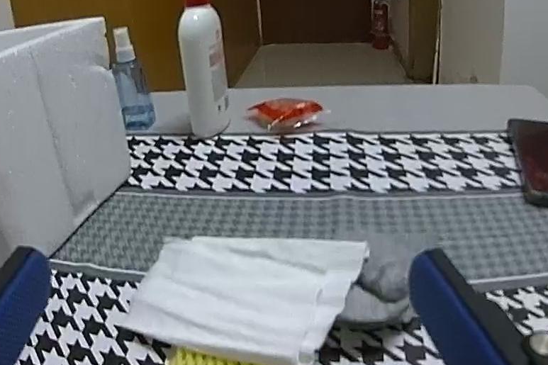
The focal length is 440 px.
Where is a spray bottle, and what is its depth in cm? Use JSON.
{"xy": [130, 91], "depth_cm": 53.2}
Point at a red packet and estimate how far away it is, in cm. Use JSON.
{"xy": [285, 113], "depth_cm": 48.4}
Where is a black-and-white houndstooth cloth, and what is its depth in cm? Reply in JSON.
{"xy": [299, 166], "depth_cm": 41.7}
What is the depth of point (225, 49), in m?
2.802
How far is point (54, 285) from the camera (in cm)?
28.6
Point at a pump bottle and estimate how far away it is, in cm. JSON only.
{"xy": [203, 63], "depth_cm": 46.5}
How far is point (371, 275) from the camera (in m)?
0.220
